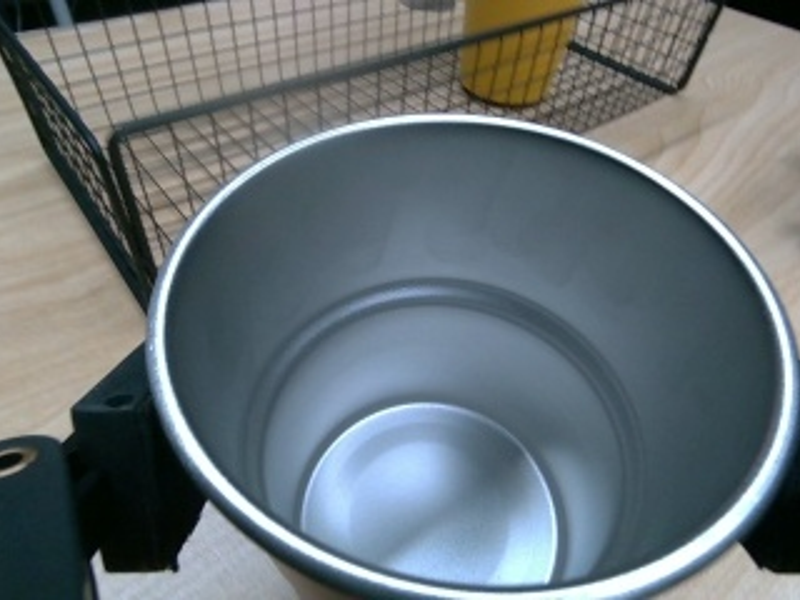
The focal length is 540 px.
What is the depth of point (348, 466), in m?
0.128
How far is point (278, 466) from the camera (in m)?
0.102
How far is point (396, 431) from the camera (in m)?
0.137
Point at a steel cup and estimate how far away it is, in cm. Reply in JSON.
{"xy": [473, 363], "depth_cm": 12.4}
